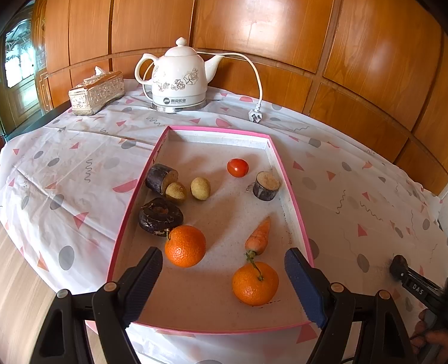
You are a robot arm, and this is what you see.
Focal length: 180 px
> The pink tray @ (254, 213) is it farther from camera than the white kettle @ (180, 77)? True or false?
False
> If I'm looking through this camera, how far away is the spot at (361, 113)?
Estimated at 0.412 metres.
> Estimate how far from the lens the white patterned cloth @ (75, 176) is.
Around 0.238 metres.
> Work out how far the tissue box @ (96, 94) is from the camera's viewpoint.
The tissue box @ (96, 94) sits about 0.407 metres away.
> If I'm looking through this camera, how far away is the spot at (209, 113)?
I'd estimate 0.401 metres.
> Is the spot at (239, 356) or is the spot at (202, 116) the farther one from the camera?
The spot at (202, 116) is farther.
